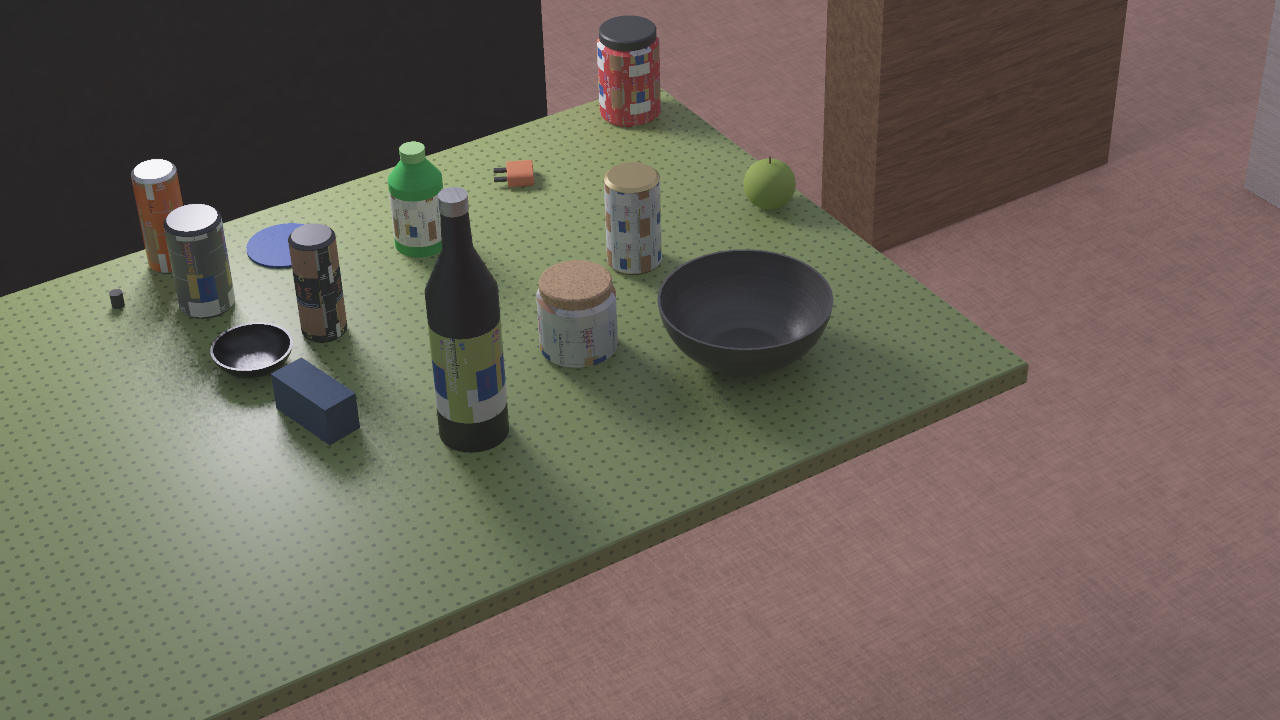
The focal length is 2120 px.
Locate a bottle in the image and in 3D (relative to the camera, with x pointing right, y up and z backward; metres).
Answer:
[415, 202], at (-0.268, 0.188, -2.523)

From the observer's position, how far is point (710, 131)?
110.00 inches

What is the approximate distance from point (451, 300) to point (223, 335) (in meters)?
0.379

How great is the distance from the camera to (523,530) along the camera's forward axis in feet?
7.091

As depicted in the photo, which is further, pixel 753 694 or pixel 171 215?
pixel 753 694

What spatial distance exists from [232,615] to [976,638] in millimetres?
1463

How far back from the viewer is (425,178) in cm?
251.9

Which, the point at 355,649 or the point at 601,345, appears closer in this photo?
the point at 355,649

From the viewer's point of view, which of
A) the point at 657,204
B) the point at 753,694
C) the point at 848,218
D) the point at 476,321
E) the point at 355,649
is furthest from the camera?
the point at 848,218

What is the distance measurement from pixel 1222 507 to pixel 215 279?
1.772 m

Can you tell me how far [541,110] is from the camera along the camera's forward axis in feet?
10.674

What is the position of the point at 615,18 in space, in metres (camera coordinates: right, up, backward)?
(-0.032, 0.449, -2.782)

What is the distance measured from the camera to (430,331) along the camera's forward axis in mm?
2195

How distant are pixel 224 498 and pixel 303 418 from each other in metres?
0.136

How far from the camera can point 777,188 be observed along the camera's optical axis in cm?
259.9

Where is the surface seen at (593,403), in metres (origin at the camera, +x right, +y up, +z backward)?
(-0.051, -0.048, -2.329)

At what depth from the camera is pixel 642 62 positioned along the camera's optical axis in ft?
9.017

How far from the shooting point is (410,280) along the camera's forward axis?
2.531 metres
